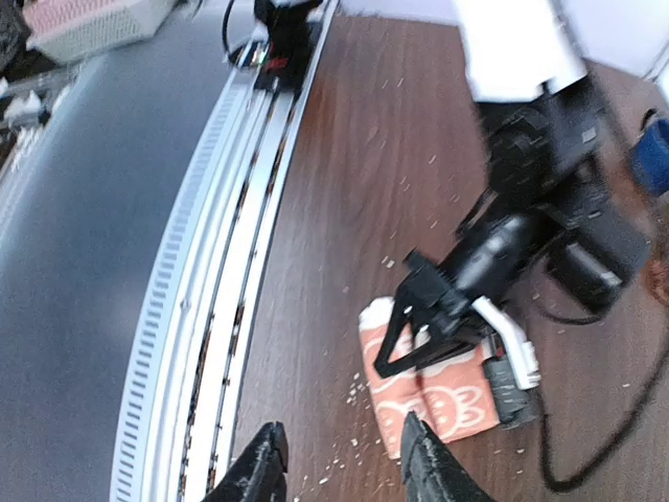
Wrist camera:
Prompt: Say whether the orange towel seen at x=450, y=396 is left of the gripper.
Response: no

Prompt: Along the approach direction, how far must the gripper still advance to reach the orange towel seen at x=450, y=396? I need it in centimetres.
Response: 14.6 cm

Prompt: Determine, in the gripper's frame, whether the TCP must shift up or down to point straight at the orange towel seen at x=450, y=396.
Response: down

